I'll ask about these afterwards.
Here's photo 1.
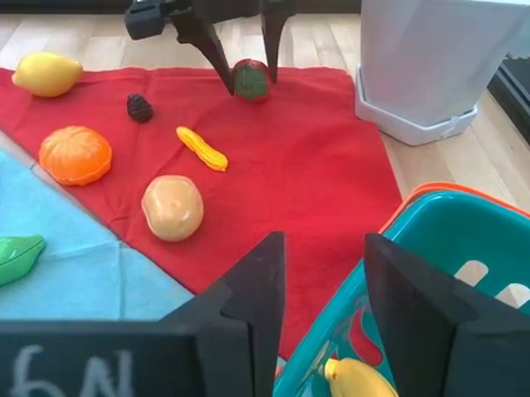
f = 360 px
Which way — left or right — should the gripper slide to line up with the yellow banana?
Right
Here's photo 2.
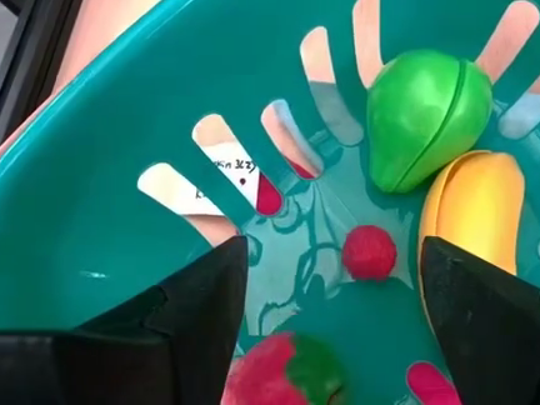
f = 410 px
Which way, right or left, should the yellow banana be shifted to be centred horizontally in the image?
Left
